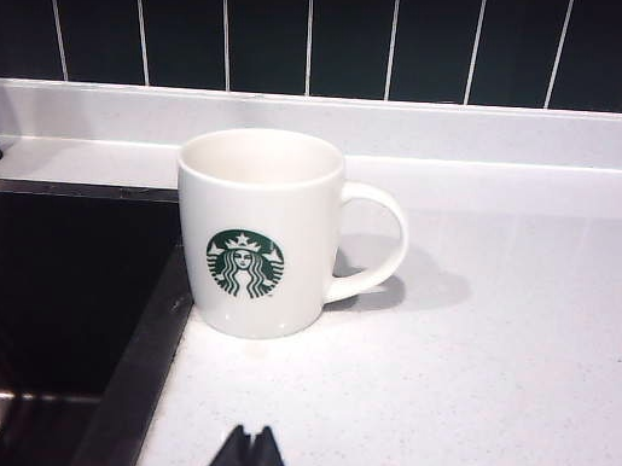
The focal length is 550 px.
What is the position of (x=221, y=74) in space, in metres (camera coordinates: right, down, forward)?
(-0.087, -0.154, 0.534)

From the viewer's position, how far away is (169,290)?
12.51 inches

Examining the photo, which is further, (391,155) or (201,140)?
(391,155)

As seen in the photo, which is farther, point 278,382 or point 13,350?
point 13,350

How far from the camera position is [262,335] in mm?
284

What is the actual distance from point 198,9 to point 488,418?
0.431 meters

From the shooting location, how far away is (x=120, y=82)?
1.774ft

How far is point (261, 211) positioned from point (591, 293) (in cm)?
22.7

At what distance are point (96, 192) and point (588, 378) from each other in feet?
1.186

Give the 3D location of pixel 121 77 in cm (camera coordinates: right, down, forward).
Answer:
(-18.5, -15.2, 53.9)

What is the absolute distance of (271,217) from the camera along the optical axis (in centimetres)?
24.9

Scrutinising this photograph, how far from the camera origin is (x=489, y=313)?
1.060 ft

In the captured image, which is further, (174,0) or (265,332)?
(174,0)

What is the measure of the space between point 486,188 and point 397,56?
0.151 m

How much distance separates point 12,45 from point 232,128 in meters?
0.222

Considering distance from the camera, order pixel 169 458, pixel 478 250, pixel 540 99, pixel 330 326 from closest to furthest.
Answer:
1. pixel 169 458
2. pixel 330 326
3. pixel 478 250
4. pixel 540 99

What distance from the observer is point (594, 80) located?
52.7 centimetres

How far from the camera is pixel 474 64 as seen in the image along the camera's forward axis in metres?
0.524

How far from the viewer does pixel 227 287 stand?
0.271 m

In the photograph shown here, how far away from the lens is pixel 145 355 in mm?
266

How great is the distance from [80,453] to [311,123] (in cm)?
38.6

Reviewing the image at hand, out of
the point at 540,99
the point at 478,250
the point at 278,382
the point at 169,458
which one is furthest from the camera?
the point at 540,99

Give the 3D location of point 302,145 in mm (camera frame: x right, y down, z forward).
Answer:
(-5, -50, 312)
